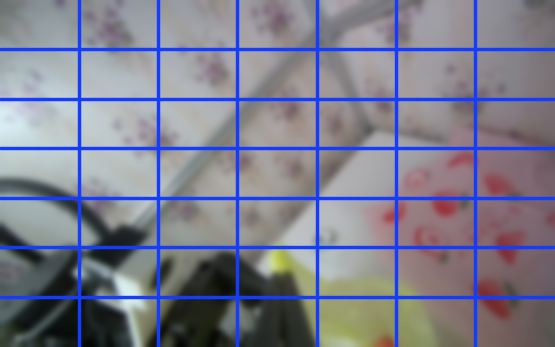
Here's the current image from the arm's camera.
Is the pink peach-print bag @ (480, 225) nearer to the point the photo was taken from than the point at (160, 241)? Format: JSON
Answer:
{"estimate": false}
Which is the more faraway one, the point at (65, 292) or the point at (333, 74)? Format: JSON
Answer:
{"estimate": "point at (333, 74)"}
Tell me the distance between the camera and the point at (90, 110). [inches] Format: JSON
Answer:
{"estimate_in": 17.1}
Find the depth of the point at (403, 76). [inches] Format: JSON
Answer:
{"estimate_in": 20.6}
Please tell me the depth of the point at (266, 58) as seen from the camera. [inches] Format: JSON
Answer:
{"estimate_in": 22.0}
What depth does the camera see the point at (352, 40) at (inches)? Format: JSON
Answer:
{"estimate_in": 22.0}
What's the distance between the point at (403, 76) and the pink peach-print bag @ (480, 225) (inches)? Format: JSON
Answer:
{"estimate_in": 14.7}
